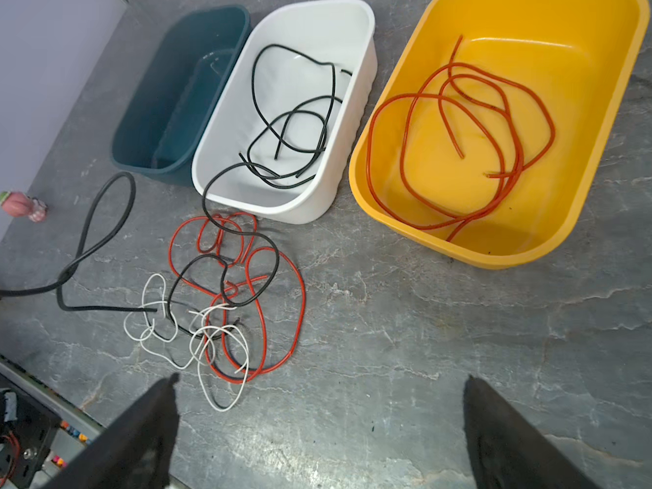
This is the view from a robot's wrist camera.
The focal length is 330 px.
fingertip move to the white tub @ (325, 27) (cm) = right 1.2, then up 9.2, then forward 38.7
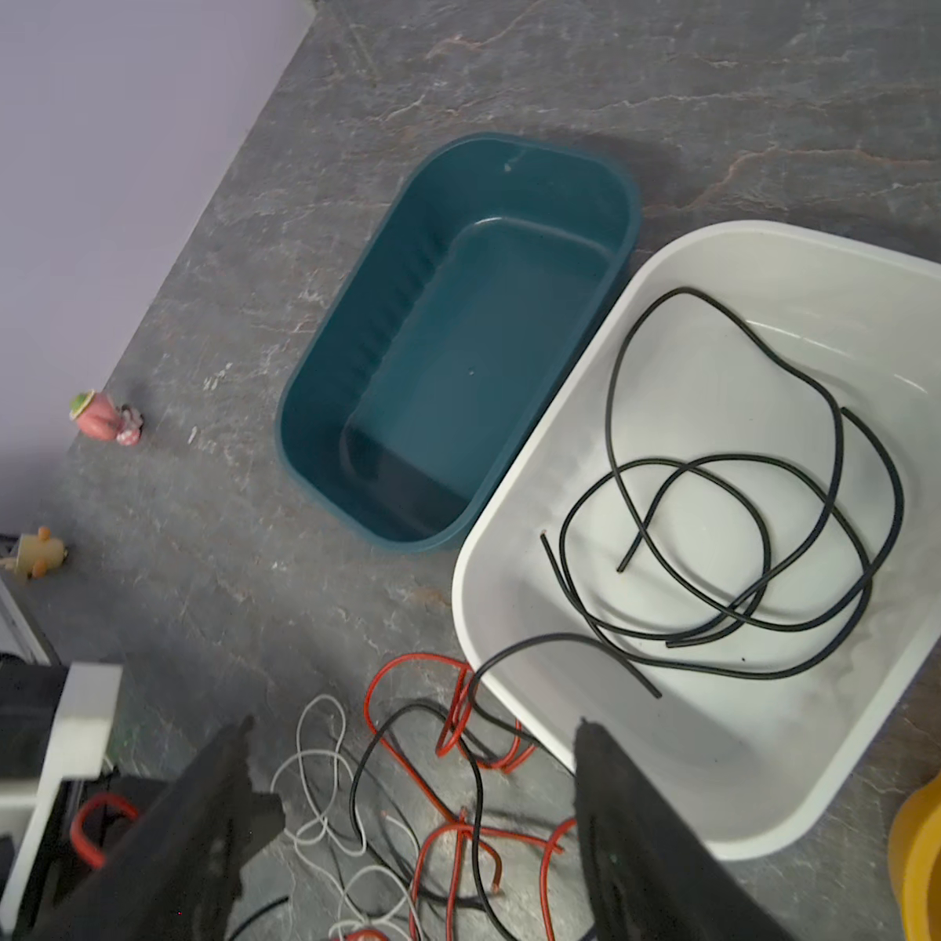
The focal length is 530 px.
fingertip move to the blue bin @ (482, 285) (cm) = right 5.7, then up 1.6, then forward 33.2
